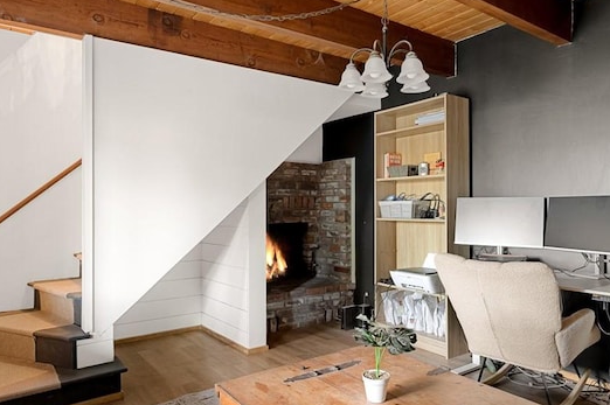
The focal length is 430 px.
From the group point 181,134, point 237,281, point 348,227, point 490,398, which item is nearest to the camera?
point 490,398

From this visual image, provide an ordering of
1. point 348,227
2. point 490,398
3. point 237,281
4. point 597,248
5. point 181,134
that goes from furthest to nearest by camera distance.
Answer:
point 348,227
point 237,281
point 181,134
point 597,248
point 490,398

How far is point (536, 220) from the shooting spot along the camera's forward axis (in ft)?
10.4

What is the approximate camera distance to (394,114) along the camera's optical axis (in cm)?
435

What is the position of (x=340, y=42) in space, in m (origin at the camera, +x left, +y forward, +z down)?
(-0.27, 3.19, -1.18)

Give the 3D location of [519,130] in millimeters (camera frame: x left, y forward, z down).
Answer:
(-1750, 3450, -591)

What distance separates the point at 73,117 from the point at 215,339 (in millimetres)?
2482

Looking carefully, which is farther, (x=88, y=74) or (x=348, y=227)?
(x=348, y=227)

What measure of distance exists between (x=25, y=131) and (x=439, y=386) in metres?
3.84

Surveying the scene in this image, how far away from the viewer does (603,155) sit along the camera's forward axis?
9.61ft

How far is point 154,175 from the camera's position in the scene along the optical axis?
313 centimetres

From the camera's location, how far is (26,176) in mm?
3834

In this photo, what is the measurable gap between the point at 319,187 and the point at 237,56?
2.23 meters

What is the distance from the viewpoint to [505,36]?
3.56 meters

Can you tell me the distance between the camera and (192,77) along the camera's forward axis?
130 inches

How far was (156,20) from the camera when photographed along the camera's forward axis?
321 cm

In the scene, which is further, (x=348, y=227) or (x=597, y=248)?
(x=348, y=227)

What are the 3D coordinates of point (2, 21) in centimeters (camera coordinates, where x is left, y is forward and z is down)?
(185, 274, -111)

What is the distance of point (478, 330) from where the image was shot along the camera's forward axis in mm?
2742

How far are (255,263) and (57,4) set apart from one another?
237 centimetres

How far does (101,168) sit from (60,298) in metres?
1.09

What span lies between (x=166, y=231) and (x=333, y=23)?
1.94 metres
